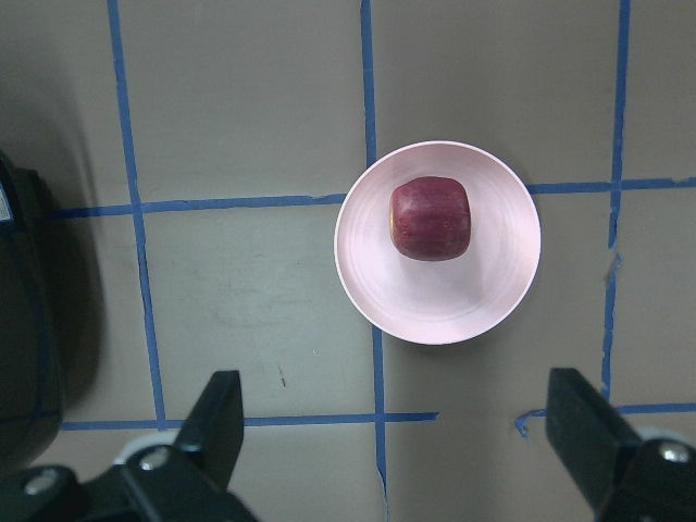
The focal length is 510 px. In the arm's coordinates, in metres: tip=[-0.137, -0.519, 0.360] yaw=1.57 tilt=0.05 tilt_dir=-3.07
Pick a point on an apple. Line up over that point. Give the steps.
Apple: pixel (429, 207)
Going straight down, the gripper lands at: (378, 243)
Error right in the image ≈ 0.042 m
Error up in the image ≈ 0.040 m
Image right, in the arm's axes = (cos(yaw), sin(yaw)) = (cos(1.57), sin(1.57)) = (0.001, 1.000)
Image up, in the arm's axes = (-sin(yaw), cos(yaw)) = (-1.000, 0.001)
Move = error right · image right + error up · image up = 0.042 · (0.001, 1.000) + 0.040 · (-1.000, 0.001) = (-0.040, 0.042) m
Goal = tip + move = (-0.137, -0.519) + (-0.040, 0.042) = (-0.177, -0.477) m
Length of the move = √((-0.040)² + 0.042²) = 0.058 m
Lined up to begin with (within 0.02 m)? 0.058 ≥ 0.02, so no
